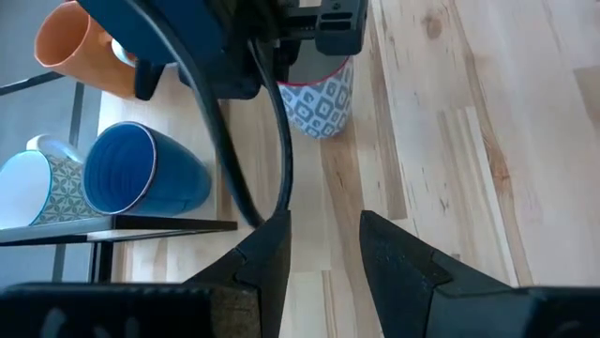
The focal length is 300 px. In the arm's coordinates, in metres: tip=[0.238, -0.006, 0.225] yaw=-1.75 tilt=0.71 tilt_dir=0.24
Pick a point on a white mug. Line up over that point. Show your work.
White mug: at (42, 200)
Spot straight below the gripper: (384, 248)
Offset right in the picture ~ -0.297 m
Offset up in the picture ~ 0.041 m
Picture right, in the arm's axes = (cos(yaw), sin(yaw)) = (cos(-1.75), sin(-1.75)) = (-0.178, -0.984)
Picture up, in the arm's axes = (-sin(yaw), cos(yaw)) = (0.984, -0.178)
Move = offset right * picture right + offset up * picture up = -0.297 * (-0.178, -0.984) + 0.041 * (0.984, -0.178) = (0.093, 0.285) m
New position = tip + move = (0.238, -0.006) + (0.093, 0.285) = (0.331, 0.279) m
Length of the move = sqrt(0.093**2 + 0.285**2) = 0.300 m
Lined up to begin with (within 0.02 m)? 0.300 >= 0.02, so no
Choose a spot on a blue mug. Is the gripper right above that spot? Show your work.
Blue mug: at (122, 188)
Spot straight below the gripper: (384, 248)
Offset right in the picture ~ -0.243 m
Offset up in the picture ~ 0.057 m
Picture right, in the arm's axes = (cos(yaw), sin(yaw)) = (cos(-1.75), sin(-1.75)) = (-0.178, -0.984)
Picture up, in the arm's axes = (-sin(yaw), cos(yaw)) = (0.984, -0.178)
Move = offset right * picture right + offset up * picture up = -0.243 * (-0.178, -0.984) + 0.057 * (0.984, -0.178) = (0.099, 0.229) m
New position = tip + move = (0.238, -0.006) + (0.099, 0.229) = (0.337, 0.223) m
Length of the move = sqrt(0.099**2 + 0.229**2) = 0.249 m
Lined up (within 0.02 m)? 0.249 >= 0.02, so no
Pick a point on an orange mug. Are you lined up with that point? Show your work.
Orange mug: at (67, 38)
Spot straight below the gripper: (384, 248)
Offset right in the picture ~ -0.358 m
Offset up in the picture ~ 0.254 m
Picture right, in the arm's axes = (cos(yaw), sin(yaw)) = (cos(-1.75), sin(-1.75)) = (-0.178, -0.984)
Picture up, in the arm's axes = (-sin(yaw), cos(yaw)) = (0.984, -0.178)
Move = offset right * picture right + offset up * picture up = -0.358 * (-0.178, -0.984) + 0.254 * (0.984, -0.178) = (0.314, 0.307) m
New position = tip + move = (0.238, -0.006) + (0.314, 0.307) = (0.552, 0.301) m
Length of the move = sqrt(0.314**2 + 0.307**2) = 0.439 m
Lined up (within 0.02 m)? 0.439 >= 0.02, so no
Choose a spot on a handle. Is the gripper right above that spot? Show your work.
Handle: at (44, 144)
Spot straight below the gripper: (384, 248)
Offset right in the picture ~ -0.336 m
Offset up in the picture ~ 0.107 m
Picture right, in the arm's axes = (cos(yaw), sin(yaw)) = (cos(-1.75), sin(-1.75)) = (-0.178, -0.984)
Picture up, in the arm's axes = (-sin(yaw), cos(yaw)) = (0.984, -0.178)
Move = offset right * picture right + offset up * picture up = -0.336 * (-0.178, -0.984) + 0.107 * (0.984, -0.178) = (0.165, 0.312) m
New position = tip + move = (0.238, -0.006) + (0.165, 0.312) = (0.403, 0.306) m
Length of the move = sqrt(0.165**2 + 0.312**2) = 0.353 m
Lined up (within 0.02 m)? 0.353 >= 0.02, so no
